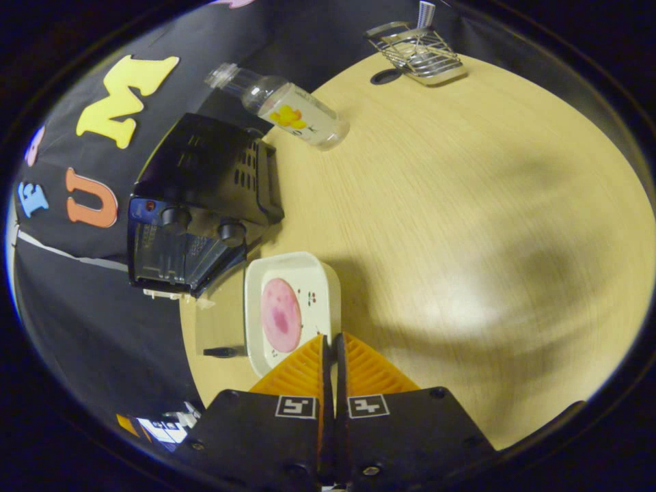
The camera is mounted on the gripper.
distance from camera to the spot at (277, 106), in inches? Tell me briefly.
The estimated depth of the spot at (277, 106) from the camera is 6.9 inches.
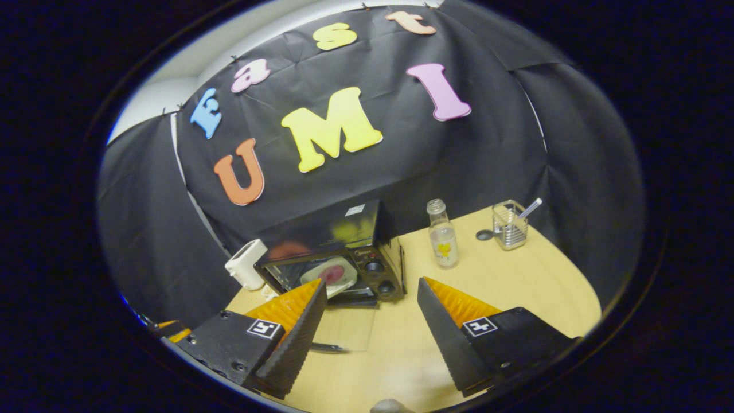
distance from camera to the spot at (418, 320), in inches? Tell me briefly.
The estimated depth of the spot at (418, 320) from the camera is 11.6 inches.
